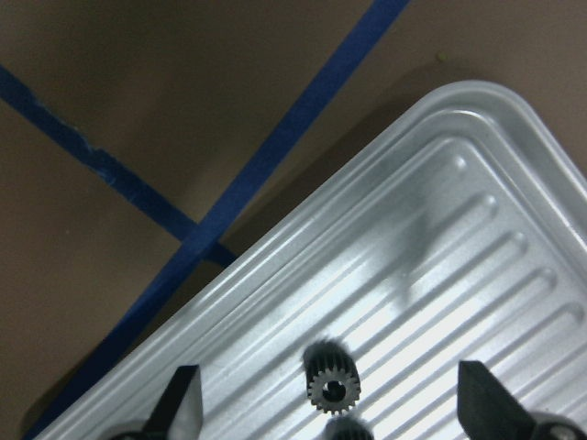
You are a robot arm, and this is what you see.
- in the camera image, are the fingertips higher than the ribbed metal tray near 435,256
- No.
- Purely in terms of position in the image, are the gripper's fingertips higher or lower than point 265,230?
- Lower.
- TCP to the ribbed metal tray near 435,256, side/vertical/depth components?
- Right: 4.4 centimetres; up: 4.2 centimetres; forward: 1.5 centimetres.
